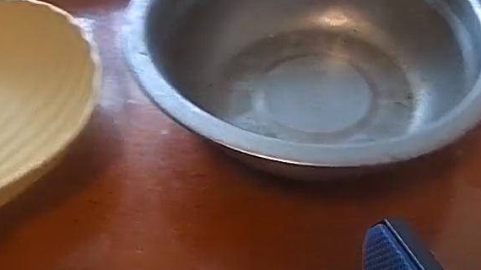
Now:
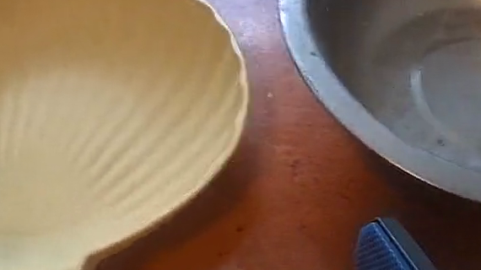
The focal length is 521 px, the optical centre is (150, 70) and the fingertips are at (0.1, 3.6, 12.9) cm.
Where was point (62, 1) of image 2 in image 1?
out of view
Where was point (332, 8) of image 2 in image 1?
[179, 30]
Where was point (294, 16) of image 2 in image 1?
[135, 34]
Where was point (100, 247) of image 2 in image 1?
out of view
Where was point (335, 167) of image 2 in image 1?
[177, 155]
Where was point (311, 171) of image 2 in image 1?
[158, 156]
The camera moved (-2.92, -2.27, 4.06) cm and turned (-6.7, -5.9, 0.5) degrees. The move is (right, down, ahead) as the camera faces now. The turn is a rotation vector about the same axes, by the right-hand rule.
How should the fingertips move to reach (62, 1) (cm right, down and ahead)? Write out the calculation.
Match in image 1: out of view, so can't triangulate
Depth ≈ 21.8 cm
Right of the camera = (x − centre x) × depth / focal length = (62 − 150) × 21.8 / 521 = -3.7 cm
Down from the camera = (y − centre y) × depth / focal length = (1 − 70) × 21.8 / 521 = -2.9 cm
From the fingertips = (right, down, depth) − fingertips = (-3.7, -2.9, 21.8) − (0.1, 3.6, 12.9) = (-3.8, -6.5, 8.9) cm
Between the fingers? no
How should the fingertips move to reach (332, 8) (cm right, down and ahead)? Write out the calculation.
Match in image 1: (179, 30)
Lens distortion: too large to triangulate
Depth ≈ 17.1 cm
Right of the camera ≈ 6.2 cm
Down from the camera ≈ -2.2 cm
From the fingertips = (right, down, depth) − fingertips = (6.2, -2.2, 17.1) − (0.1, 3.6, 12.9) = (6.1, -5.8, 4.2) cm
Between the fingers? no
